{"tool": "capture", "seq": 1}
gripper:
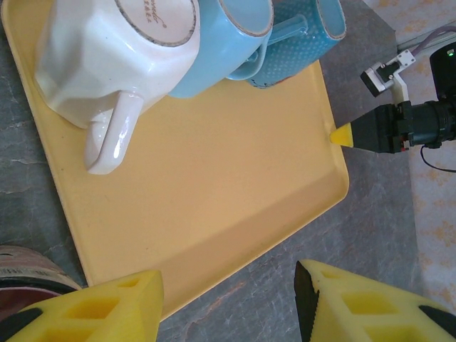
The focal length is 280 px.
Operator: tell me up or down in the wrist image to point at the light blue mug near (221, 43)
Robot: Up.
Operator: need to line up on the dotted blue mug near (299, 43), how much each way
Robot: Right: 7 cm; up: 7 cm.
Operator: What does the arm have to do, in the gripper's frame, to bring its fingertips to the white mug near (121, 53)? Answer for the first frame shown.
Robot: Left: 5 cm; up: 6 cm; forward: 7 cm.
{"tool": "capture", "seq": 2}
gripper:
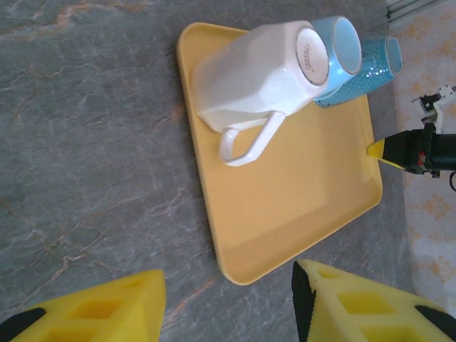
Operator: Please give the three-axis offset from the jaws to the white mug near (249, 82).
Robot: Right: 2 cm; up: 4 cm; forward: 16 cm.
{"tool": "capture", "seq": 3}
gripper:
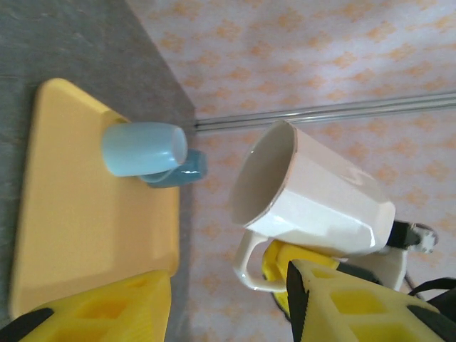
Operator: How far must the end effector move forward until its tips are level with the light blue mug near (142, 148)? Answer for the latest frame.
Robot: 29 cm.
